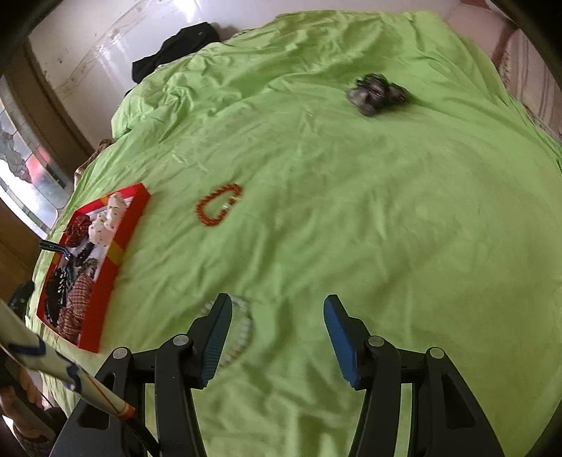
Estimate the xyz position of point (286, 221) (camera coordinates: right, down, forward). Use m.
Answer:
(0.008, -0.019, 0.200)

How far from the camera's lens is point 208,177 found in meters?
0.280

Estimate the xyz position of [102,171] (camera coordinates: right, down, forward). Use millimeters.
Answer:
(-497, -203, 440)

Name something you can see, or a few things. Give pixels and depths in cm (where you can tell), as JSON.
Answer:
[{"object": "dark scrunchie", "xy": [378, 91], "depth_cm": 24.4}, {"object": "tray", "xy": [116, 253], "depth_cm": 23.4}, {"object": "amber bead bracelet", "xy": [218, 206]}, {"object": "clear bead bracelet", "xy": [243, 327]}]

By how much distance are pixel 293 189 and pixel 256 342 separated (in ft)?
0.498

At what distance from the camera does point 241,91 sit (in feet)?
1.272

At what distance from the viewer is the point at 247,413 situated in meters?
0.114

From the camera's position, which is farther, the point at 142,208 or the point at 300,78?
the point at 300,78

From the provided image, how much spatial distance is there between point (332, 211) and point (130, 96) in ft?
2.293

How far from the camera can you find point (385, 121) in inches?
10.02

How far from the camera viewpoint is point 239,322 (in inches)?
6.33

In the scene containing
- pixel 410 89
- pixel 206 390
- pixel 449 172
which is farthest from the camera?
pixel 410 89

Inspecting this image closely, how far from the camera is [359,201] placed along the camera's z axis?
193 millimetres

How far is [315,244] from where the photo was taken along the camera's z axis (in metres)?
0.181

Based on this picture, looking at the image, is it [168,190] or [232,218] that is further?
[168,190]

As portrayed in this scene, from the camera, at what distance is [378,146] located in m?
0.230

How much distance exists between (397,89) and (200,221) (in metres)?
0.353

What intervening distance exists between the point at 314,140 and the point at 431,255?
7.98 inches
